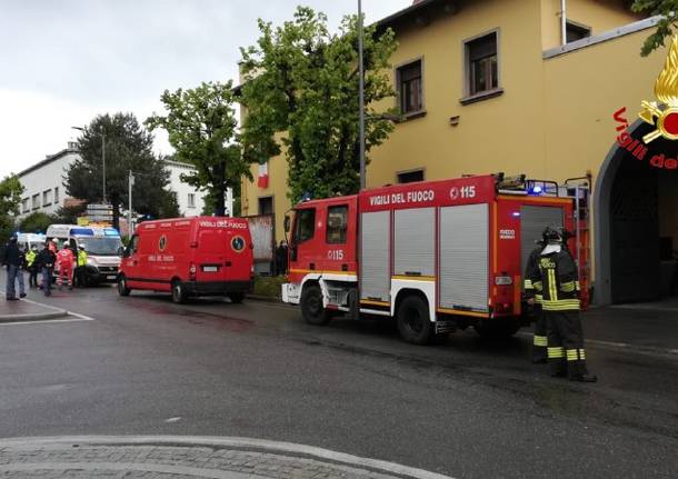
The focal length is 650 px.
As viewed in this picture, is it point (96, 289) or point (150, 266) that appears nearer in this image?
point (150, 266)

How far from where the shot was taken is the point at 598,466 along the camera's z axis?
4.45m

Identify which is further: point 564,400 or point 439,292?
point 439,292

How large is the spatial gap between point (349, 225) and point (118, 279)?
12.1 m

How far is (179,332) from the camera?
11320mm

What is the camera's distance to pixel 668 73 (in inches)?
515

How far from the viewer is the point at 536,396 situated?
6.57m

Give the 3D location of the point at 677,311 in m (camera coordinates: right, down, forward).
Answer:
(7.24, 1.54, 13.84)

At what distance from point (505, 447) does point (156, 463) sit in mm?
2542

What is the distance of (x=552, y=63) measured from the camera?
16062mm

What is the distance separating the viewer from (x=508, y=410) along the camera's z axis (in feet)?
19.6

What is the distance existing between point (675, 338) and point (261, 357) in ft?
21.5

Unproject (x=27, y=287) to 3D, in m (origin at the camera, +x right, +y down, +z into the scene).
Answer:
(-12.47, 1.91, 25.89)

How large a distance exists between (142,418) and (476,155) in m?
14.1

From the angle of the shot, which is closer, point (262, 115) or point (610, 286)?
point (610, 286)

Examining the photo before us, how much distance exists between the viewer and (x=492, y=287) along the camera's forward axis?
8.80m

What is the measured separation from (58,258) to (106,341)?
1627 centimetres

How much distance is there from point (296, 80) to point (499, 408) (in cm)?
1357

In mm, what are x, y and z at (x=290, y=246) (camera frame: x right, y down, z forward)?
(-962, 133, 12883)

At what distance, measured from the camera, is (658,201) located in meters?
17.9

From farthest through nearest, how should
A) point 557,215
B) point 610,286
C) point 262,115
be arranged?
point 262,115, point 610,286, point 557,215

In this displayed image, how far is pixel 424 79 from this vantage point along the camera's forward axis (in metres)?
19.7

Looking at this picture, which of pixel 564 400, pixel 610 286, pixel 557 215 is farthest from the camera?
pixel 610 286
